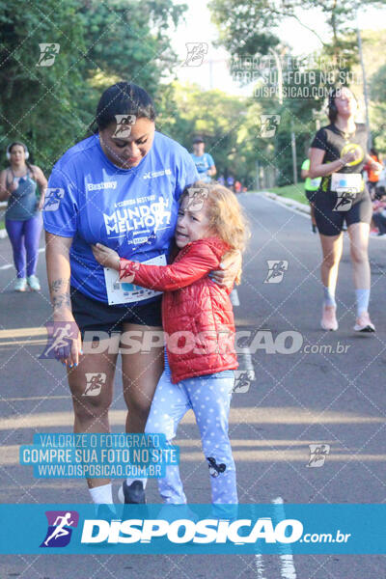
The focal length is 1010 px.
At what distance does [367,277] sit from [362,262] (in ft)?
0.49

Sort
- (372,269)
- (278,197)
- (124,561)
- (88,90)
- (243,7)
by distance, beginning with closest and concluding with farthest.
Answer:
(124,561), (372,269), (88,90), (243,7), (278,197)

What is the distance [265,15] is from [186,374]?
40.5m

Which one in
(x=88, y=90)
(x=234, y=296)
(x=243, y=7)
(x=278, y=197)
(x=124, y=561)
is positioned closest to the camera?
(x=124, y=561)

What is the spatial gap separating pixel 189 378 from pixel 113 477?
1.12 metres

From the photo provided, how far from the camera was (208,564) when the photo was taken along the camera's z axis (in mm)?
4074

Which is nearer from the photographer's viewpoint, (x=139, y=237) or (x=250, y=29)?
(x=139, y=237)

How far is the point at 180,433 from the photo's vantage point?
608 cm

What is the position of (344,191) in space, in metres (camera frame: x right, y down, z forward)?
(1.31, -0.85, 8.70)

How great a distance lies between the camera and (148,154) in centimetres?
414

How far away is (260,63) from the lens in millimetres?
41438

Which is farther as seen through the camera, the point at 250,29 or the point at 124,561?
the point at 250,29

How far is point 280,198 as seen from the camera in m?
54.2

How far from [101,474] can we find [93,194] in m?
1.19

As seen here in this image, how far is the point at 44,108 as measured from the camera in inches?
1143

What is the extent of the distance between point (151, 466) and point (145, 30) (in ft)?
139

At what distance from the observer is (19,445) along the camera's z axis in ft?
19.1

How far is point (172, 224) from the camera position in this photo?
421 cm

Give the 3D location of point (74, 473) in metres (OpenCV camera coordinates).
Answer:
(-0.61, 0.95, 5.21)

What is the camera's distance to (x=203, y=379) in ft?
13.5

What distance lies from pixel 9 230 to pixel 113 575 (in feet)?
29.2

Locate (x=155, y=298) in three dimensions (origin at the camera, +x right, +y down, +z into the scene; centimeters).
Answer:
(-16, 4, 429)

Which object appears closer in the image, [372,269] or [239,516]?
[239,516]
